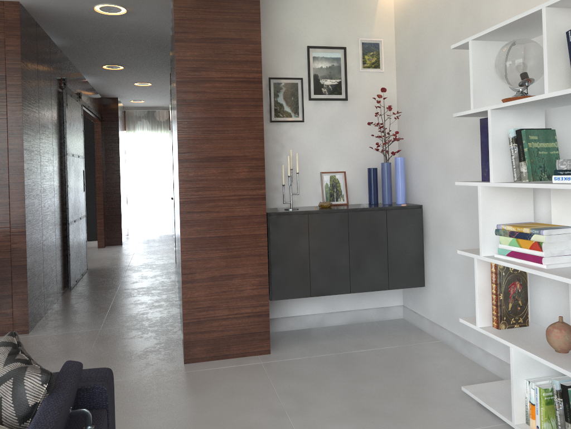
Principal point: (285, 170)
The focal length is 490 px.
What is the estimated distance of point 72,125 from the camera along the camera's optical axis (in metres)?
5.56

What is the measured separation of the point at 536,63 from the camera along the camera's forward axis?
2138mm

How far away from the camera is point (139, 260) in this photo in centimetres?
696

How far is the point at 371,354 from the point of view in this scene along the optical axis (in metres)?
3.14

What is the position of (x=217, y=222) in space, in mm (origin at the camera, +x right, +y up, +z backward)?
(-435, -328, -3135)

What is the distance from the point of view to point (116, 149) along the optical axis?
8.50 metres

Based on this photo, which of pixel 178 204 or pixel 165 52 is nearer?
pixel 178 204

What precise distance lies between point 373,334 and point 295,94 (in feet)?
6.05

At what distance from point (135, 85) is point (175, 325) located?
461 centimetres

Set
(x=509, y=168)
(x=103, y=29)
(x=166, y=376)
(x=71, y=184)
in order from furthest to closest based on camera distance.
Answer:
(x=71, y=184)
(x=103, y=29)
(x=166, y=376)
(x=509, y=168)

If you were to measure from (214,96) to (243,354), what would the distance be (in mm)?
1663

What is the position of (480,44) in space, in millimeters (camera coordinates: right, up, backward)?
(963, 619, -2435)

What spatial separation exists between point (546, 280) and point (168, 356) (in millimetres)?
2300

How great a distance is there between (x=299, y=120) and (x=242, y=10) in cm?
92

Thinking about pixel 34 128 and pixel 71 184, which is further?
pixel 71 184

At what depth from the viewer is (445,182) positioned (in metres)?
3.26

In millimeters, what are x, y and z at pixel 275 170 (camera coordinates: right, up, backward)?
(-73, -1, -3673)

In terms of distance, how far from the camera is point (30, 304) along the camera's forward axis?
3844 millimetres

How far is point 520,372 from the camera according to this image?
7.22 ft

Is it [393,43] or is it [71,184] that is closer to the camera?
[393,43]

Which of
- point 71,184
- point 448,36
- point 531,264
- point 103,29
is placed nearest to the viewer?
point 531,264

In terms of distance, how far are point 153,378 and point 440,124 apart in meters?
2.40

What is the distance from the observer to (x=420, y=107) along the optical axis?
139 inches
